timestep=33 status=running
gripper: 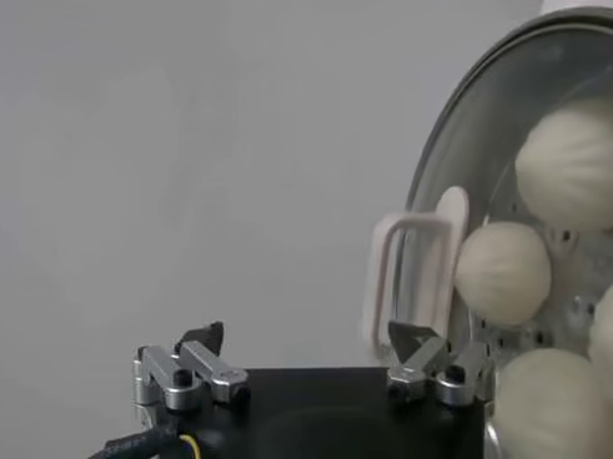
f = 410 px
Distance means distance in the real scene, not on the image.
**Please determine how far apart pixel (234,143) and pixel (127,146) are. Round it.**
0.14 metres

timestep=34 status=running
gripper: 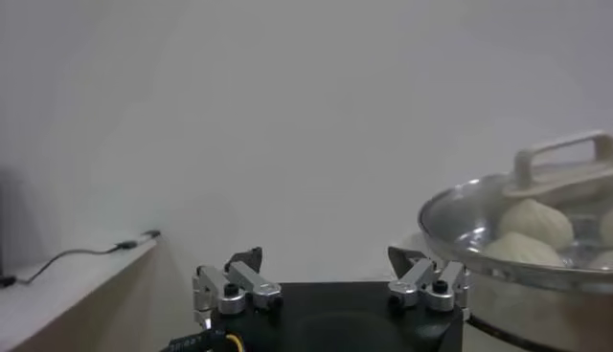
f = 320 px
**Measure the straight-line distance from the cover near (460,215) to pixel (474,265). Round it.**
0.17 metres

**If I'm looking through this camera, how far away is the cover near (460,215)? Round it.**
0.42 metres

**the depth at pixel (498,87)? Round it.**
0.60 metres

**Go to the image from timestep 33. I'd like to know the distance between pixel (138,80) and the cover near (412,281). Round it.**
0.42 metres

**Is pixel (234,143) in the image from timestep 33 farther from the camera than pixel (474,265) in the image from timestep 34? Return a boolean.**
True

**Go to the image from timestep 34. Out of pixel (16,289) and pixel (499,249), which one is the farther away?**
Pixel (16,289)

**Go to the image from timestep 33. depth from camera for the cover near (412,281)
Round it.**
0.36 metres

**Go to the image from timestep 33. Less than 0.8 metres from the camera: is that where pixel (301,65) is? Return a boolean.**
True

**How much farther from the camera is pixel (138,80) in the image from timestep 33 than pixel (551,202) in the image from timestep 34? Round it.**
0.11 metres

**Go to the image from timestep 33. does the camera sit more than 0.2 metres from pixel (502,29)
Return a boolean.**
True

